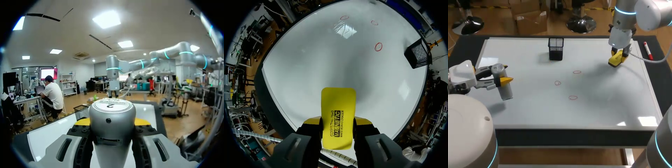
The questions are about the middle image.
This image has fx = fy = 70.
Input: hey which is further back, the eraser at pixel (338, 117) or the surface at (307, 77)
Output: the surface at (307, 77)
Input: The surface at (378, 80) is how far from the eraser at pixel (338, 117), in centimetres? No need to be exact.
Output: 14 centimetres
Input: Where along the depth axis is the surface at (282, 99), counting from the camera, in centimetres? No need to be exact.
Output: 18 centimetres
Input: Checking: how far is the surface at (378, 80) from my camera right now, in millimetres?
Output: 168 millimetres
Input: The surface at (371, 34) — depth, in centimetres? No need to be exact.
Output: 17 centimetres
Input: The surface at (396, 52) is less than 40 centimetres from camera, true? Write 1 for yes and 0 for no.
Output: 1
